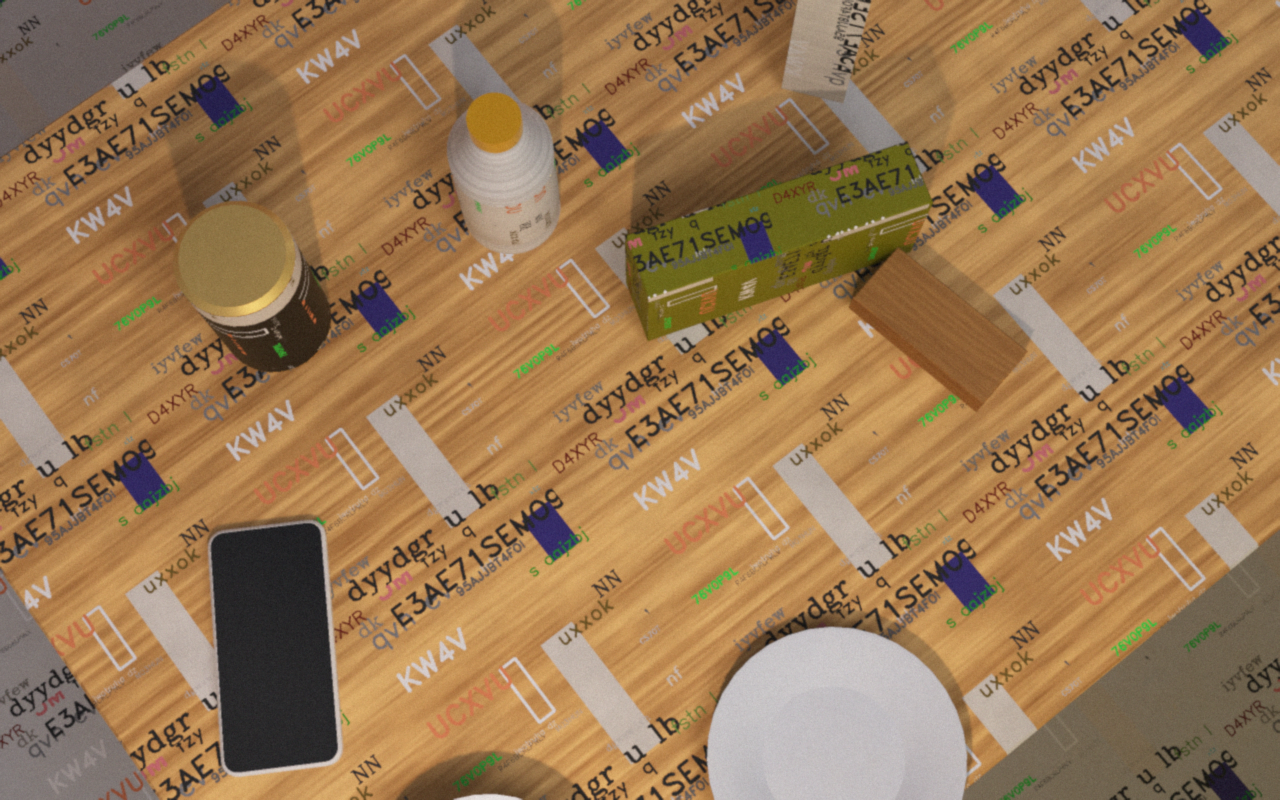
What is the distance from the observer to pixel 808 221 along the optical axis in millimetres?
983

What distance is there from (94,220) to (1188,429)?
0.675 m

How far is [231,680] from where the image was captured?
0.996m

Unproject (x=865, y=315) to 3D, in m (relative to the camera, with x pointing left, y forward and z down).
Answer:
(-0.135, 1.048, -0.051)

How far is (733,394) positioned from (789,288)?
72 millimetres

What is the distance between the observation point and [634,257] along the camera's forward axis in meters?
0.977

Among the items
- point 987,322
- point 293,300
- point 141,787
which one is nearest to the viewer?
point 293,300

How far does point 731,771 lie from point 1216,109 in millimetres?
510

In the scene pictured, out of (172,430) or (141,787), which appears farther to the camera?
(141,787)

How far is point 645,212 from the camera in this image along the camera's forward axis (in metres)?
1.075

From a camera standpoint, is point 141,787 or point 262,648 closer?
point 262,648

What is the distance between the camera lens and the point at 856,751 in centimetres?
99.1

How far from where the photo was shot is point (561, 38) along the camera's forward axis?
1.104 metres

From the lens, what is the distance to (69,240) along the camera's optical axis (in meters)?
1.071

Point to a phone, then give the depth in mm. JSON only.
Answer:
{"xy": [274, 648], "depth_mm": 1001}

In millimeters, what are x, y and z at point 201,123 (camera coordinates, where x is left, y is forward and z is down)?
(273, 1090, -172)

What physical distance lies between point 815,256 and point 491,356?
0.204m

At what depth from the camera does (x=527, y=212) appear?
1.008 metres

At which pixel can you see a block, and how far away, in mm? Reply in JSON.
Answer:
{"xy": [937, 329], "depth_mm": 1034}
